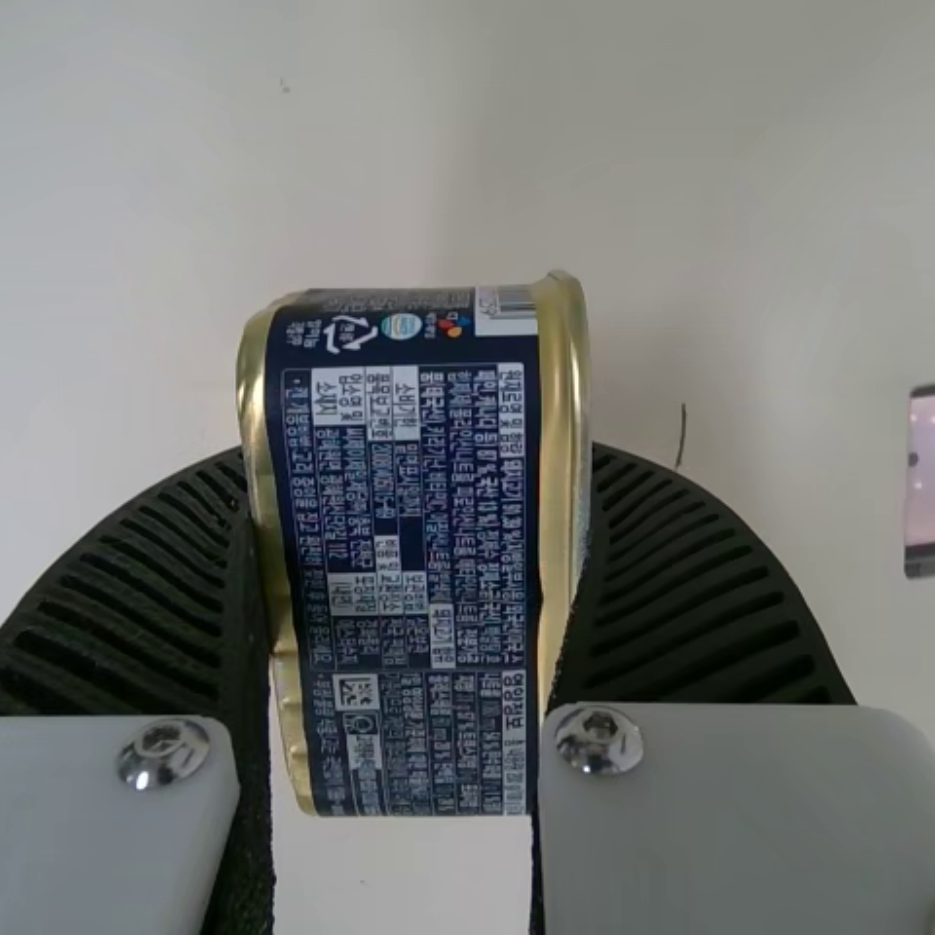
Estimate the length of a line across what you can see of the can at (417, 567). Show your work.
Physical size ≈ 7.8 cm
Opposite edges: (411, 290), (423, 812)
Apparent size = sqrt((423 - 411)^2 + (812 - 290)^2) = 522 px
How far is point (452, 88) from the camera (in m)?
0.190
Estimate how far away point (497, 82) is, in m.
0.190
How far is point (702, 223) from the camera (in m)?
0.204
